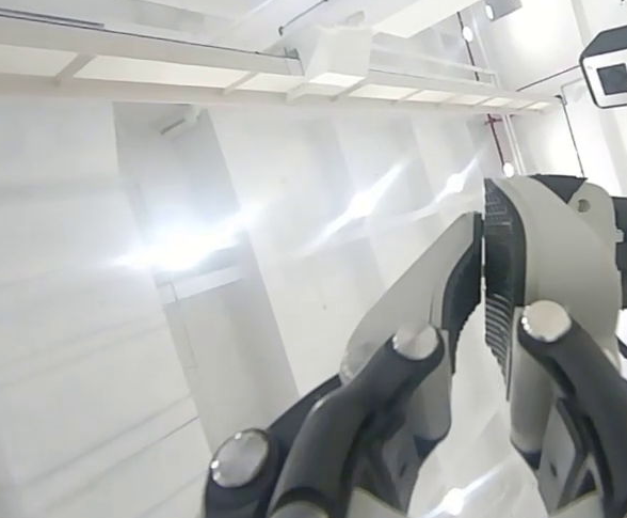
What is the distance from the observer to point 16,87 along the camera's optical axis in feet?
15.004

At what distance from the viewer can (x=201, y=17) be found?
16.278ft

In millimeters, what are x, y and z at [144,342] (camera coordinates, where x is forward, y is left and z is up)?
(4898, 1305, -667)

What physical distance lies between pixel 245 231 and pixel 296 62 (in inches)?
82.17

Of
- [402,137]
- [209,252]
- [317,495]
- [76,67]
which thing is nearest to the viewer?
[317,495]

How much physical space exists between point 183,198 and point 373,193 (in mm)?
2049

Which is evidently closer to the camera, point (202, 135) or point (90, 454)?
point (90, 454)

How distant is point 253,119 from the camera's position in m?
5.575

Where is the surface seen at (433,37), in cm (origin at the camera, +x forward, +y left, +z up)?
(641.9, -166.4, 318.9)

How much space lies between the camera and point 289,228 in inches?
218.41

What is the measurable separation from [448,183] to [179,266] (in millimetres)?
3457

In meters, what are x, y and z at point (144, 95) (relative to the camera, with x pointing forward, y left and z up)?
(4.956, 1.427, 1.522)

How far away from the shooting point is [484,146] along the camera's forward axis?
6.878m

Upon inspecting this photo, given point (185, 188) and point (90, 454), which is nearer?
point (90, 454)

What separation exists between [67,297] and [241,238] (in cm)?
140.4

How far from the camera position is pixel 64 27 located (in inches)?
165.44

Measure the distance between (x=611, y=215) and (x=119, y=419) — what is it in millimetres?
5004

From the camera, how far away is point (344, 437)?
0.078 meters

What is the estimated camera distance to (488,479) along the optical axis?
547.8 cm

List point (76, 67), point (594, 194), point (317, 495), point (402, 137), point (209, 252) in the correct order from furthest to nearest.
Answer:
point (402, 137) > point (209, 252) > point (76, 67) > point (594, 194) > point (317, 495)

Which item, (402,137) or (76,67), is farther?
(402,137)

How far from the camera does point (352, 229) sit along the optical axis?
5.866 m

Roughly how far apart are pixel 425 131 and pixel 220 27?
9.309 ft
